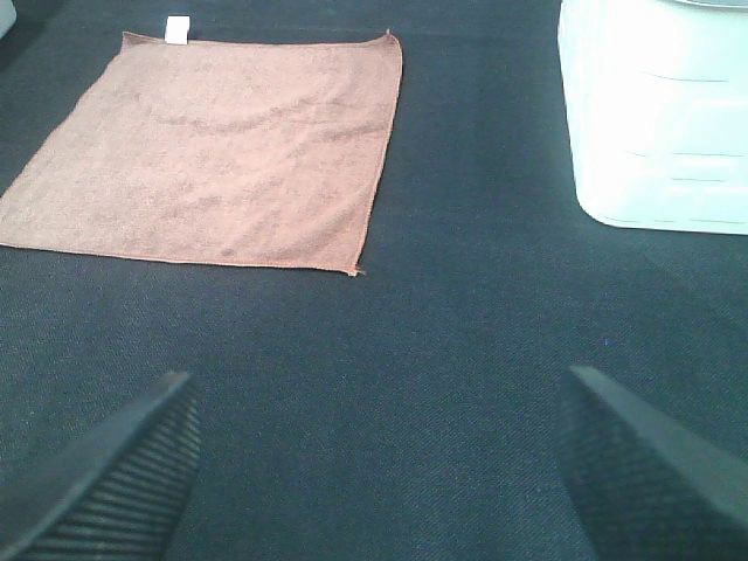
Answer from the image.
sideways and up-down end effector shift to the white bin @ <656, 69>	6.9 inches right, then 2.1 inches up.
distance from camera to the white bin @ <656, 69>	14.0 inches.
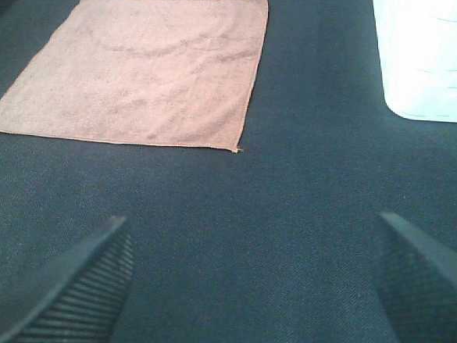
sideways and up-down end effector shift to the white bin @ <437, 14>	6.9 inches right, then 2.1 inches up.
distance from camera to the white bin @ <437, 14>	14.0 inches.
